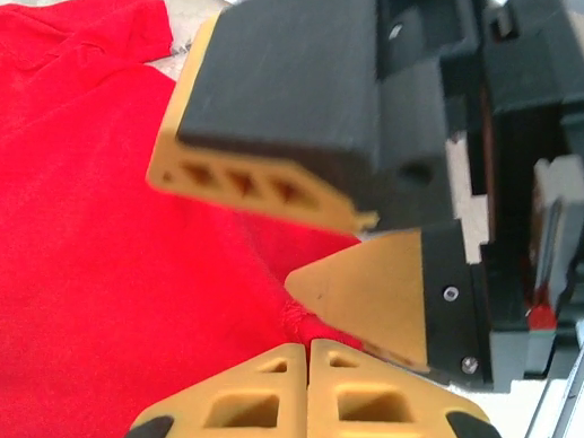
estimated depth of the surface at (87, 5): 47.2 centimeters
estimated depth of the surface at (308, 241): 33.2 centimeters
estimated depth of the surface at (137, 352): 30.2 centimeters
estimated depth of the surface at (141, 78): 42.2 centimeters
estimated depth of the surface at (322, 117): 6.3 centimeters
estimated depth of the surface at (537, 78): 7.9 centimeters
